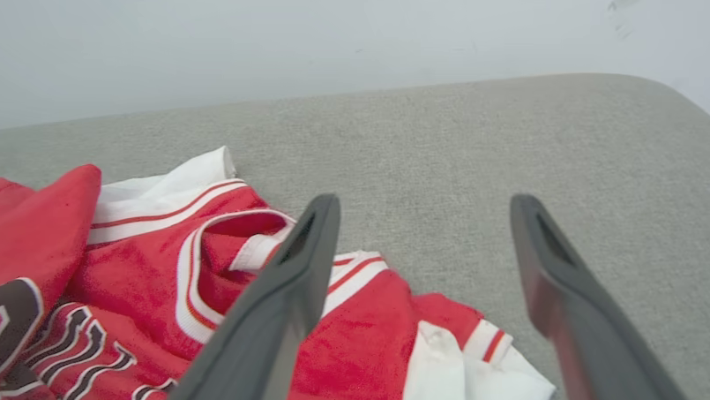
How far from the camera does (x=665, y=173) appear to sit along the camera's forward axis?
285 mm

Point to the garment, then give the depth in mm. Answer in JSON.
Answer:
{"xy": [364, 391], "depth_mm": 194}

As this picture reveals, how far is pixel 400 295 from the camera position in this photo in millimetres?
222

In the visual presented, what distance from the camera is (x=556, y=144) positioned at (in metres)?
0.324

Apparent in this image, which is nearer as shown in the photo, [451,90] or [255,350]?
[255,350]

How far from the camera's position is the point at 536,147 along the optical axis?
325 mm

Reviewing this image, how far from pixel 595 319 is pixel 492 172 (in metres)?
0.248

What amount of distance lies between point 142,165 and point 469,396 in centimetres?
31.7

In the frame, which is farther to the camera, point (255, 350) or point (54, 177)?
point (54, 177)

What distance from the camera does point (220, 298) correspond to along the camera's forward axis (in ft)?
0.750

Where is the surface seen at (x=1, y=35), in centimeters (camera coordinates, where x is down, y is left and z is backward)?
(-21.7, 46.5, -60.8)

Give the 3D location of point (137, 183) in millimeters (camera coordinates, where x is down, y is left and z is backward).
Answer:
(-13, 163, -349)

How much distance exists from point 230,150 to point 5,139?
266 millimetres

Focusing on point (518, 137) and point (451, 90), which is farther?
point (451, 90)

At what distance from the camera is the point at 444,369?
18.5 centimetres

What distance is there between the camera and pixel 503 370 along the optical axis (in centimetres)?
19.8

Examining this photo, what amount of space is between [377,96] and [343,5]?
0.187 m

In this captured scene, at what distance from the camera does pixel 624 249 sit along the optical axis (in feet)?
0.790
